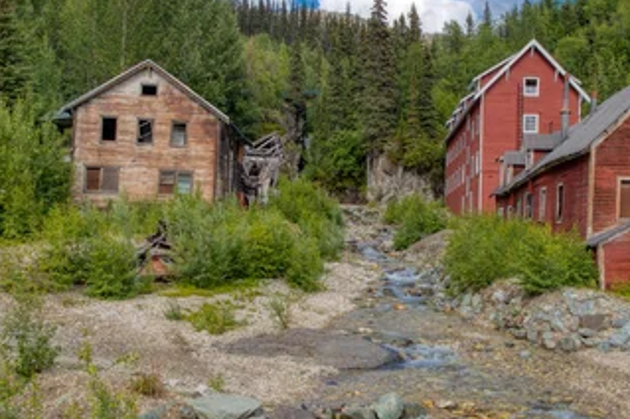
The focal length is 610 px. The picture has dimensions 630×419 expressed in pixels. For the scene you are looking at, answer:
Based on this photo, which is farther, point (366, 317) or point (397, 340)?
point (366, 317)

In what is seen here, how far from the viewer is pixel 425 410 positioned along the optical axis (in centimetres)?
1117

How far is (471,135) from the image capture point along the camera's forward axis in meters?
42.4

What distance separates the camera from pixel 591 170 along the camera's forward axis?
20.3 m

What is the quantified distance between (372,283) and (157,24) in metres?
29.0

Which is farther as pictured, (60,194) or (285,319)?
(60,194)

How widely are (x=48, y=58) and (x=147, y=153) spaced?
12994mm

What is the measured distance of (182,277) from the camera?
21916 millimetres

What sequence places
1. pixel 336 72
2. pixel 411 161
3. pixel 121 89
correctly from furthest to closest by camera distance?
pixel 336 72 → pixel 411 161 → pixel 121 89

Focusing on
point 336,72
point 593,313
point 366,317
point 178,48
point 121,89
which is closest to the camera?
point 593,313

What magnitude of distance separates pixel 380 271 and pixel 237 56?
26.8m

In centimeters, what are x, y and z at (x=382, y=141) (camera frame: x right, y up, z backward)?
(692, 681, -6137)

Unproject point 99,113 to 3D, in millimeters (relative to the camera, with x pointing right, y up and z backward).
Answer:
(-11273, 5069, -34781)

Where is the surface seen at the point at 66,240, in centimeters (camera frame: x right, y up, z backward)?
(-780, -101, -2074)

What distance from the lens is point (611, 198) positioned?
66.8ft

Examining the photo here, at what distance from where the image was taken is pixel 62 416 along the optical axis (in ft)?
32.0

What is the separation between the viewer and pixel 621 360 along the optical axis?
14596 millimetres

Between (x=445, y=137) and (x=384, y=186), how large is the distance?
825 centimetres

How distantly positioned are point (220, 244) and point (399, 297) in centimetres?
746

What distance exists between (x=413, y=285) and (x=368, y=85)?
134 ft

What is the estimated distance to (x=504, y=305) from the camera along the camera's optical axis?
19916 millimetres

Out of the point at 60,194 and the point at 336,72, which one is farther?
the point at 336,72

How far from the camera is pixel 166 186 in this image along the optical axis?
3526cm
